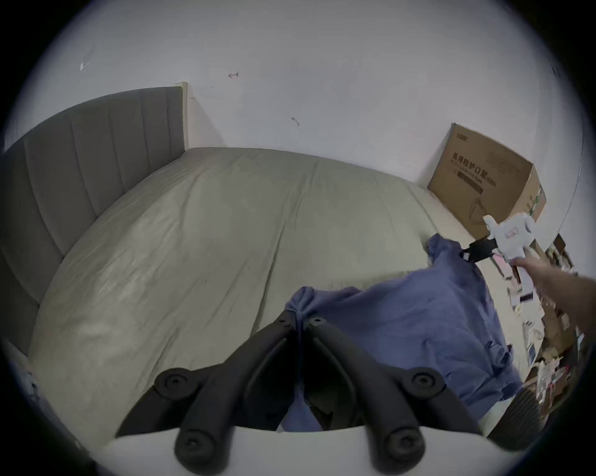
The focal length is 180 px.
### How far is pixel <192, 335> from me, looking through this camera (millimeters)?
Roughly 181 millimetres

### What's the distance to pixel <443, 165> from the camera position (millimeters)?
Roughly 801 millimetres

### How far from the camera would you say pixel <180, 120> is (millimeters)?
Roughly 620 millimetres

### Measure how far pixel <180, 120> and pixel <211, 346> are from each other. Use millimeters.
Roughly 975 millimetres

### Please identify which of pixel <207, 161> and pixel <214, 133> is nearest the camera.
Pixel <207, 161>

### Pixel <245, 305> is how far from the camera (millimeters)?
Roughly 232 millimetres

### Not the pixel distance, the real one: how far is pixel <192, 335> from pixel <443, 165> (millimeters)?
Roughly 1360 millimetres

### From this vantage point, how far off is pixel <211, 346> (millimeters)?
Roughly 178 millimetres

